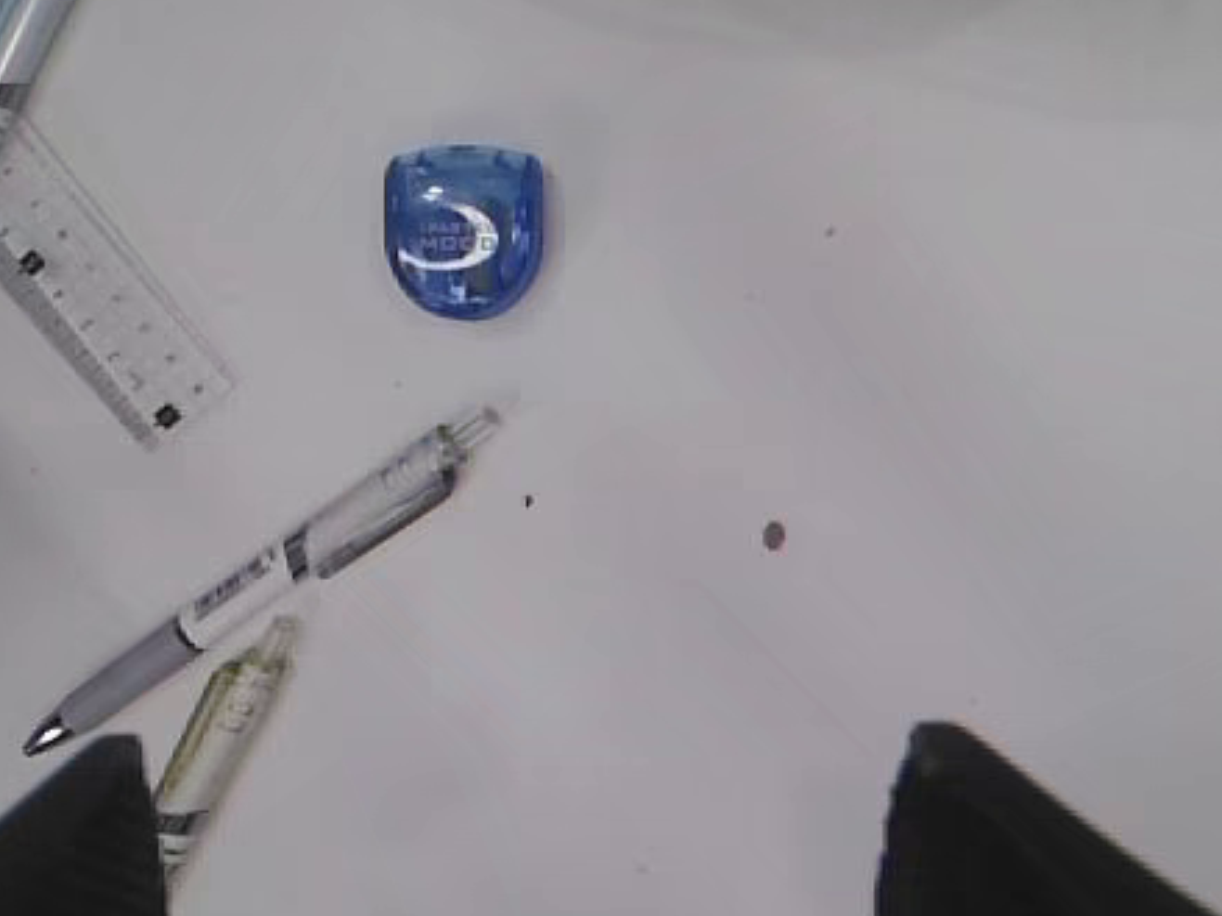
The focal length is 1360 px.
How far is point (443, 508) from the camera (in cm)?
34.0
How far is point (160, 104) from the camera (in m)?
0.342
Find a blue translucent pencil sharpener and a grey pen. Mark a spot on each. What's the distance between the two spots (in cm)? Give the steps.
Blue translucent pencil sharpener: at (460, 201), depth: about 31.5 cm
Grey pen: at (418, 477), depth: about 33.2 cm
Offset in the image plane: about 6.4 cm
Depth offset = 33.2 - 31.5 = 1.7 cm
Distance = sqrt(offset in the image plane^2 + depth offset^2) = sqrt(6.4^2 + 1.7^2) = 6.6 cm
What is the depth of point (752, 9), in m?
0.319
